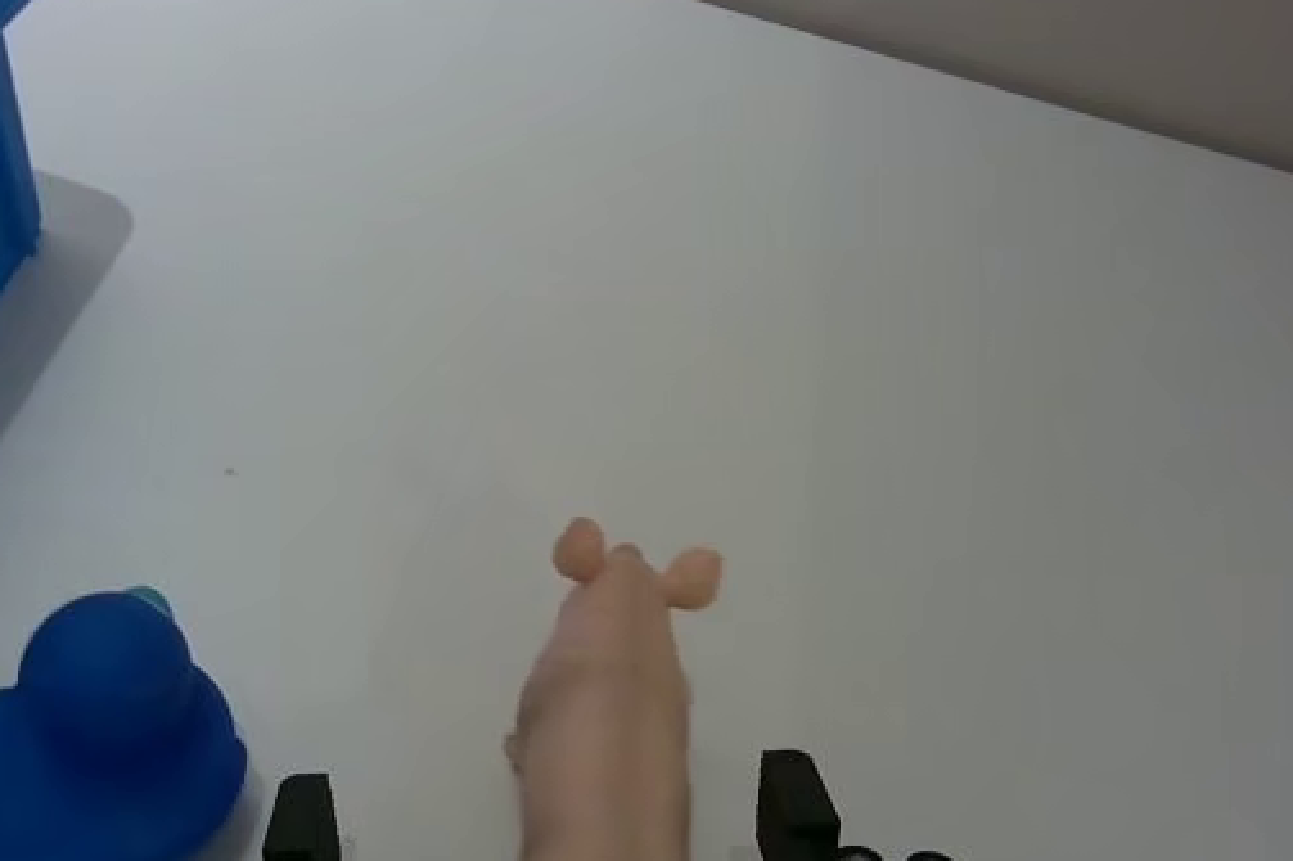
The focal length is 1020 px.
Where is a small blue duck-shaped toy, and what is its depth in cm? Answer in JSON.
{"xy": [96, 774], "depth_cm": 16.3}
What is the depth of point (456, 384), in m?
0.271
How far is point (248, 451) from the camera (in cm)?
24.5
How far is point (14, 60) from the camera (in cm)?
31.3
